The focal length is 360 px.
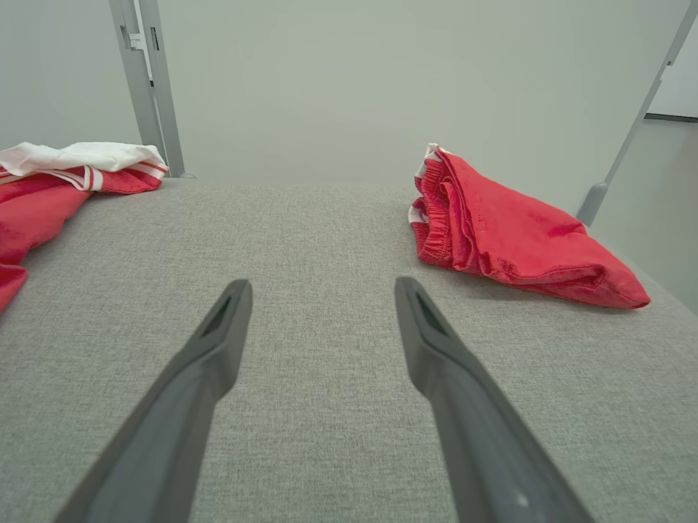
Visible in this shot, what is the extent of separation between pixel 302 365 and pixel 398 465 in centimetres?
7.0

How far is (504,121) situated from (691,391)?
0.646 metres

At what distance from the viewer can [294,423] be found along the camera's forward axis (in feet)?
0.586

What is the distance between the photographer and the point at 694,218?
1.661 metres

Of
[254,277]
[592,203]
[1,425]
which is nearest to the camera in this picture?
[1,425]

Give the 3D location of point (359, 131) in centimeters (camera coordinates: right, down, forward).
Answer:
(2.1, -26.0, 72.6)

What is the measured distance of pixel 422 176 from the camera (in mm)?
345

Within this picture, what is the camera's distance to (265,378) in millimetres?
194

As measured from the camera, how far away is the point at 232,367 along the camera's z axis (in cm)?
8.4

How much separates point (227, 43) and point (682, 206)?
6.801 feet

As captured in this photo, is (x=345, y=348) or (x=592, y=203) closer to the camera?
(x=345, y=348)

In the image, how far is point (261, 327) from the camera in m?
0.222

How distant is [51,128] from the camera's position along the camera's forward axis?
636mm

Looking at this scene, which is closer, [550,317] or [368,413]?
[368,413]

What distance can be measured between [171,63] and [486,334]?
67.7 cm

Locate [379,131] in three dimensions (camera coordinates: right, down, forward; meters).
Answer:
(0.062, -0.261, 0.732)

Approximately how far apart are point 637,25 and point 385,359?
849 mm

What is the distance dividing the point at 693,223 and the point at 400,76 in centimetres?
167.1

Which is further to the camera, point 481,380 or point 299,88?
point 299,88

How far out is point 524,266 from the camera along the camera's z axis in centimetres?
26.7

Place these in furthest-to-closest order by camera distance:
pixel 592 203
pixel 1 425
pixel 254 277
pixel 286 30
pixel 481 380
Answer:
pixel 592 203 > pixel 286 30 > pixel 254 277 > pixel 1 425 > pixel 481 380

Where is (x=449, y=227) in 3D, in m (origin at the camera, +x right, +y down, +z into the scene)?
(0.077, -0.025, 0.286)

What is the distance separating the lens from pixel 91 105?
0.626 m
